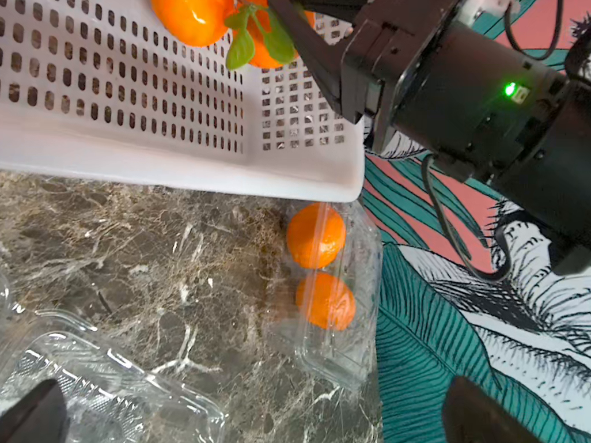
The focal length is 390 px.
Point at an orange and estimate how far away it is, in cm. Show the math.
Pixel: (316, 227)
Edge pixels: (292, 255), (340, 216)
Apparent size = √((340 − 292)² + (255 − 216)²) = 62 px
Physical size ≈ 6.1 cm
Depth = focal length × physical size / apparent size = 390 × 6.1 / 62 = 38.4 cm
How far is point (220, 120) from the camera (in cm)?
34.7
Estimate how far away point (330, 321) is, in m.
0.356
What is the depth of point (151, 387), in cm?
27.2
